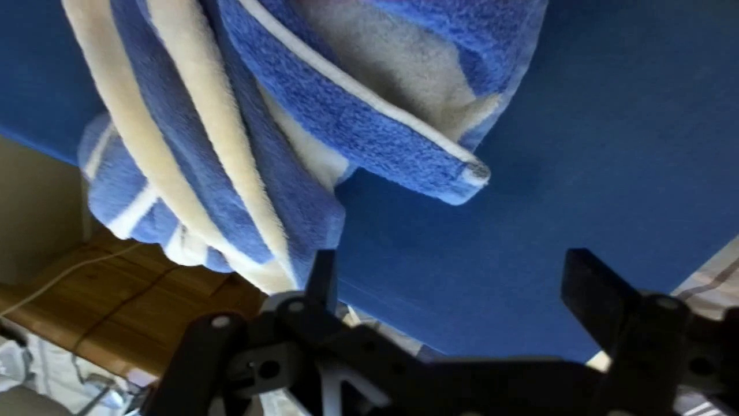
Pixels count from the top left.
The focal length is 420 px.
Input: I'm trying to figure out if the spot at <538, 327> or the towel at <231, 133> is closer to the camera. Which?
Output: towel at <231, 133>
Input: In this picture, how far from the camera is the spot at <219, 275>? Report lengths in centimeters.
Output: 140.3
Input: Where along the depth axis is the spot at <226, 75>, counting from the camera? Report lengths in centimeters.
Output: 23.3
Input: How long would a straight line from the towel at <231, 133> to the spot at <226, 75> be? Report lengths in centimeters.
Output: 3.1
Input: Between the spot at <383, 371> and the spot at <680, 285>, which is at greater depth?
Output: spot at <680, 285>
